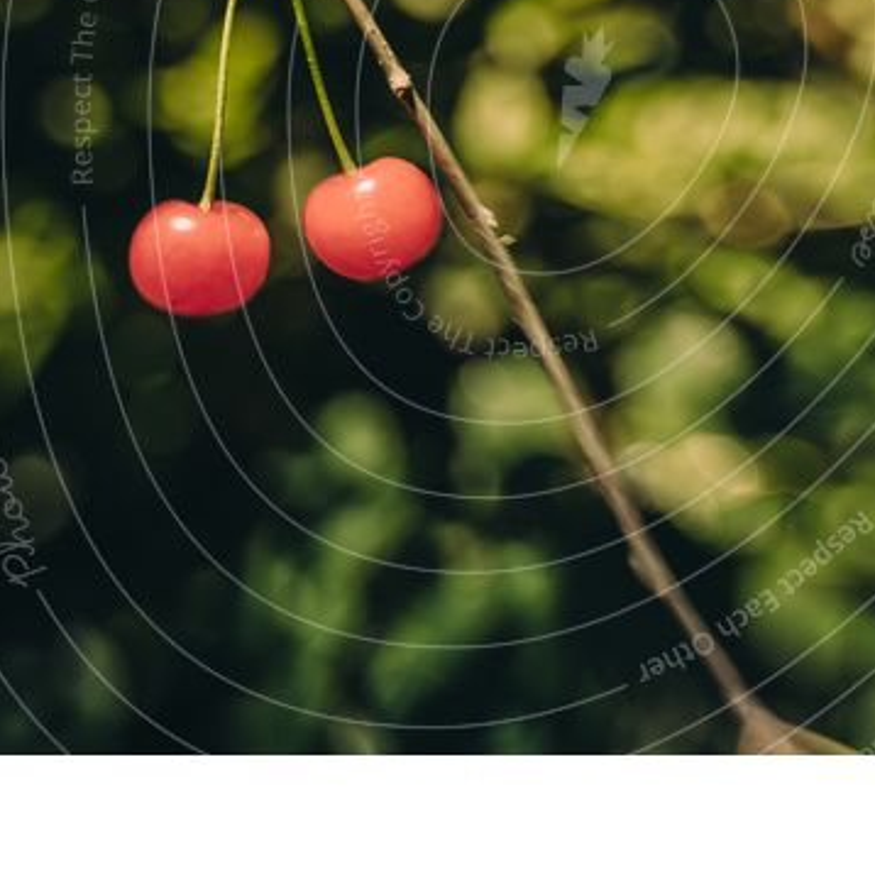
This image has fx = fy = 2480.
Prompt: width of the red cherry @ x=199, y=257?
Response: approx. 2.1 centimeters

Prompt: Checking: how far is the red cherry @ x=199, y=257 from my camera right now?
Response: approx. 37.3 centimeters

